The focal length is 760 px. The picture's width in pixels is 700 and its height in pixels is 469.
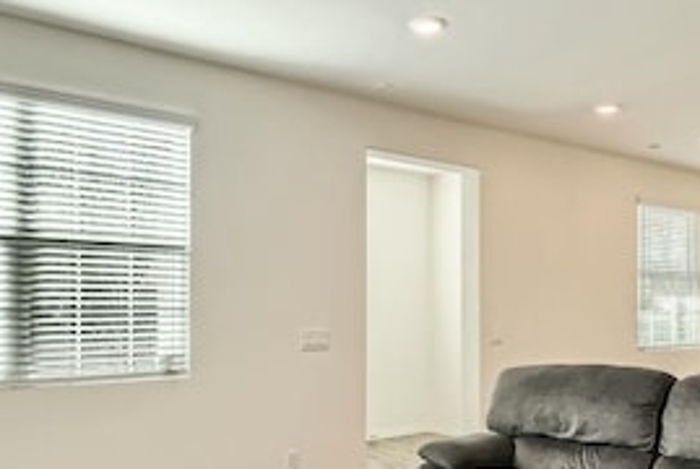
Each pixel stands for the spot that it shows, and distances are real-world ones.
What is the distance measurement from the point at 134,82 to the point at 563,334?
3.99 metres

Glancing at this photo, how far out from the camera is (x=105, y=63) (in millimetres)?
4043

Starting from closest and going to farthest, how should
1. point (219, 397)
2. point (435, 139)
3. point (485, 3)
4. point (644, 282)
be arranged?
point (485, 3) < point (219, 397) < point (435, 139) < point (644, 282)

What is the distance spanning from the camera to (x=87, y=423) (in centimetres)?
375

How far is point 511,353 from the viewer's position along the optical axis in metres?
5.89

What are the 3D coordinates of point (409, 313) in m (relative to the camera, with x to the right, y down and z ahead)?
(0.62, 0.84, 7.67)

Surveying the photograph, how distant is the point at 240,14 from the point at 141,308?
157 centimetres

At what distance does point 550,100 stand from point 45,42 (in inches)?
122

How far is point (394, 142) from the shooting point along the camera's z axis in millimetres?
5258

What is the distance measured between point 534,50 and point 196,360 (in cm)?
250

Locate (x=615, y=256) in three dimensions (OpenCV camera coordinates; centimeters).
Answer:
(240, 22, 677)

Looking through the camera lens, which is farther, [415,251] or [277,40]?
[415,251]

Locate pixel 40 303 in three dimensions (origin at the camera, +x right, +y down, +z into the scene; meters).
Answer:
(-1.50, 0.35, 3.71)

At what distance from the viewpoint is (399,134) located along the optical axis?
5.29 metres

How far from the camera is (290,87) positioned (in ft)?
15.6

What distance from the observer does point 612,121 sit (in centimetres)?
570

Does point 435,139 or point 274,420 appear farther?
point 435,139

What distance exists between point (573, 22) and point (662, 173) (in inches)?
161

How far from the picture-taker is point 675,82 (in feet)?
15.5

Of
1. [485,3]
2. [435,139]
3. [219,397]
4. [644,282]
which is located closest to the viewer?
[485,3]

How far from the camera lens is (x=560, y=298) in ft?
20.6

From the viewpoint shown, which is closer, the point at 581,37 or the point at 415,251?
the point at 581,37

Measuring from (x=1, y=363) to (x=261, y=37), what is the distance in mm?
2049
